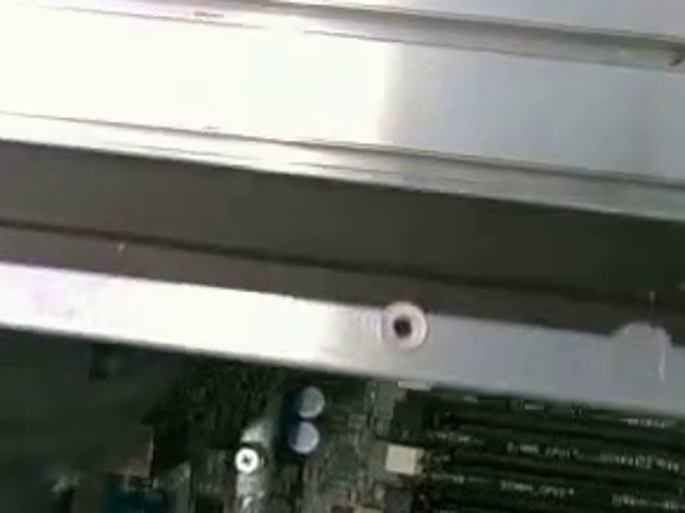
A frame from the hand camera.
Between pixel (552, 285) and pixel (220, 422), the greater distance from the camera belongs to pixel (220, 422).
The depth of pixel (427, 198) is 9 centimeters.
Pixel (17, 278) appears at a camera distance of 10 centimeters.
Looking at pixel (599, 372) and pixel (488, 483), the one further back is pixel (488, 483).
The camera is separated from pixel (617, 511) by 23 centimeters.
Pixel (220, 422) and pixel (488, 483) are 7 centimeters apart.
